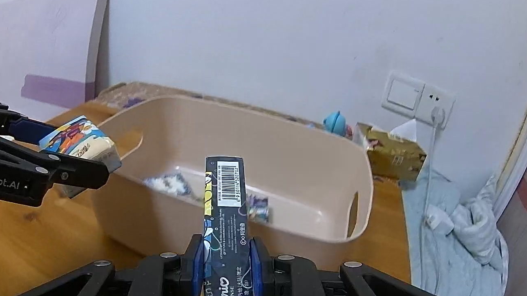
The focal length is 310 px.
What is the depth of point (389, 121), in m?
0.648
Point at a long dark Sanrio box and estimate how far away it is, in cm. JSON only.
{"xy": [227, 267], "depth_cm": 12.4}
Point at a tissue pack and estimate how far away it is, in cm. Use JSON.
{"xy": [397, 158], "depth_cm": 51.0}
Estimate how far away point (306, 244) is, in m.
0.218
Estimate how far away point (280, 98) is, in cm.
73.1
